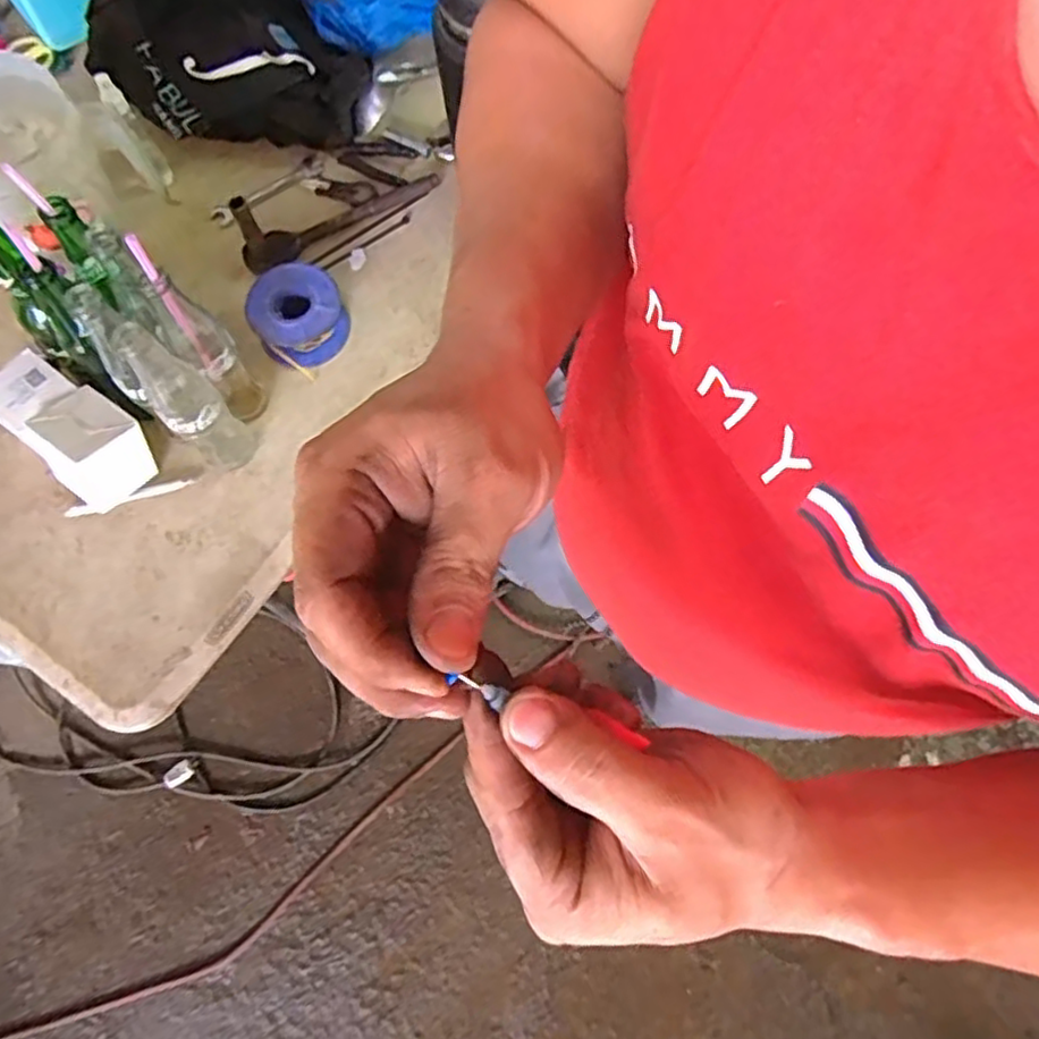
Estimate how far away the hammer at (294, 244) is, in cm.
82.3
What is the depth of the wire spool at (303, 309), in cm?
80.3
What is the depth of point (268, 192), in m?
0.875
